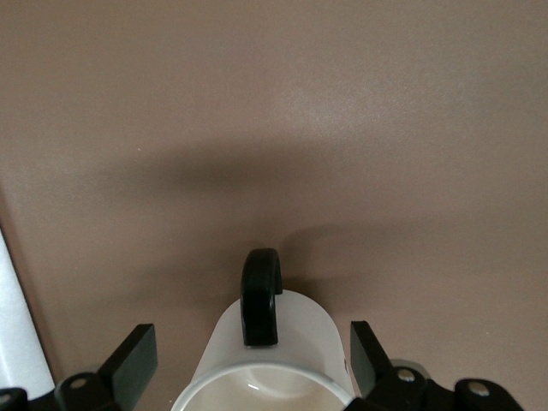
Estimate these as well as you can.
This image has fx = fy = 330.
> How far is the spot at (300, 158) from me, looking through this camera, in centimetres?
20
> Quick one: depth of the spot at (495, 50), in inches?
7
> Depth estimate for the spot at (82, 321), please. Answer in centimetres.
23
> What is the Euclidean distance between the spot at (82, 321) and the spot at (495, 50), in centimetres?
32
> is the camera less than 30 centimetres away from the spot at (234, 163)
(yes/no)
yes
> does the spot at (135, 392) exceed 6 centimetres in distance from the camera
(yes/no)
yes
